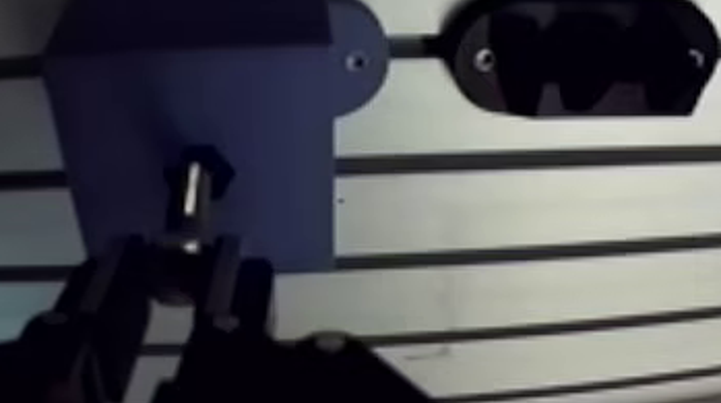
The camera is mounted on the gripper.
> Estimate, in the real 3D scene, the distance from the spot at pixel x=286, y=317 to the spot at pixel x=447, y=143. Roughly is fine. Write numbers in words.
One hundred eleven millimetres
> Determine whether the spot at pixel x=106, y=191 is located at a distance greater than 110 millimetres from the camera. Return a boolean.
True
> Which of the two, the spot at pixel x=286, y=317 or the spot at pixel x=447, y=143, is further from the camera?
The spot at pixel x=286, y=317
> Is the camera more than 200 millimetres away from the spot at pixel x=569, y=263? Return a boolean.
True
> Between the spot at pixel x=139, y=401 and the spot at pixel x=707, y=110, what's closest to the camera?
The spot at pixel x=707, y=110
